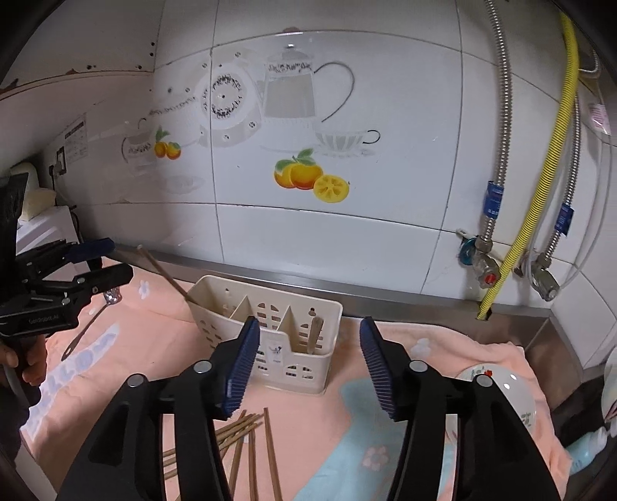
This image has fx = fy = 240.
Operator: Checking: how far is the spot at [271, 419] from my camera right now?
A: 127.6 cm B: 27.3 cm C: 275.7 cm D: 59.1 cm
Robot: B
Operator: depth of the towel-covered counter at [309, 432]
A: 25.9 cm B: 56.7 cm
Robot: A
Operator: Is the spot at [406, 310] located more distant from the camera compared to the spot at [482, 140]?
A: Yes B: No
Robot: A
Operator: Next, the distance between the towel-covered counter at [309, 432] and the spot at [406, 310].
A: 43.4 cm B: 22.6 cm C: 11.8 cm
Robot: B
Operator: The spot at [296, 439] and the spot at [364, 290]: which is further from the camera?
A: the spot at [364, 290] B: the spot at [296, 439]
Robot: A
Operator: What's the depth of the spot at [466, 378] in this frame?
A: 17.5 cm B: 6.5 cm C: 10.6 cm D: 28.8 cm
Robot: D
Operator: Give me the range from the camera to the spot at [301, 377].
A: 80.2 cm B: 28.8 cm C: 48.1 cm
Robot: B
Operator: If you measured straight from the spot at [466, 378] to the spot at [296, 439] with a ruler, what would you get?
A: 45.9 cm B: 27.9 cm
Robot: B
